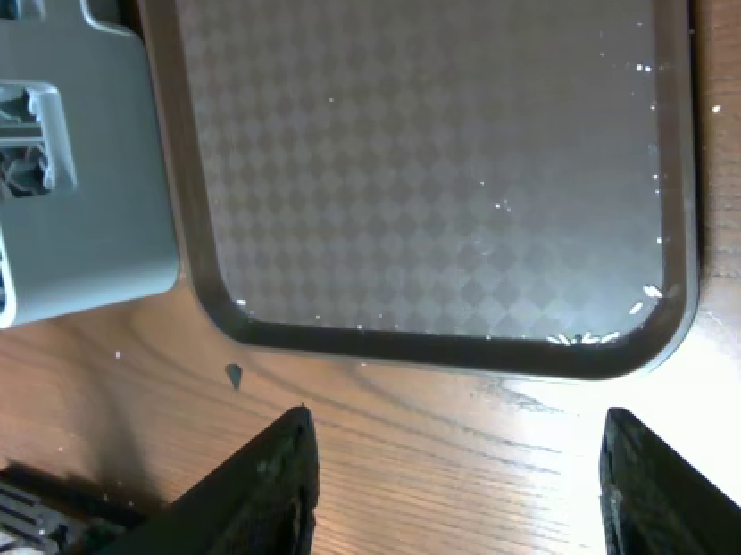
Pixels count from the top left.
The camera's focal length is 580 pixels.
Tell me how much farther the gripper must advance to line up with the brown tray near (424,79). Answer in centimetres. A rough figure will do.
21 cm
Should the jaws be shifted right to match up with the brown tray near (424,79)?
No
